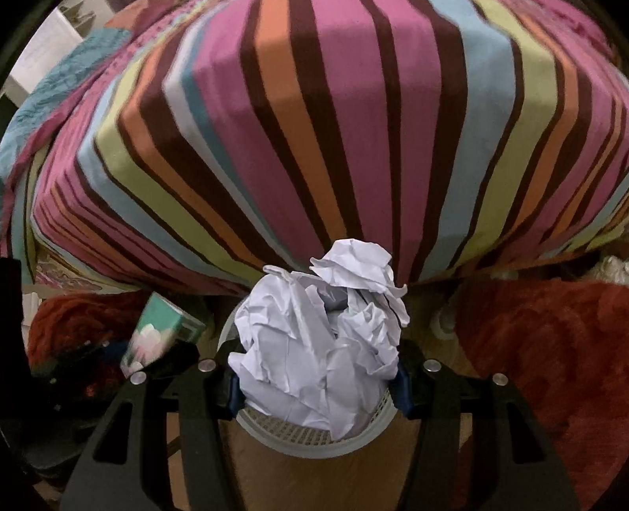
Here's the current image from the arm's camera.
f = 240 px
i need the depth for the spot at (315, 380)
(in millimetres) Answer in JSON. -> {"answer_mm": 68}
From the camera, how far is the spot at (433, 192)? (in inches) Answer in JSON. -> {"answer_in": 5.6}
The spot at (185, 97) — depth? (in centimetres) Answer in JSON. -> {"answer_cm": 9.0}
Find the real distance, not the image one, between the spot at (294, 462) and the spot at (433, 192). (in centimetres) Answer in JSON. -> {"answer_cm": 61.9}
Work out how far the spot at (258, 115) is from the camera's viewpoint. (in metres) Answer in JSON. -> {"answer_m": 0.098}
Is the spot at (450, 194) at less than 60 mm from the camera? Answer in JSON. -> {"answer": false}
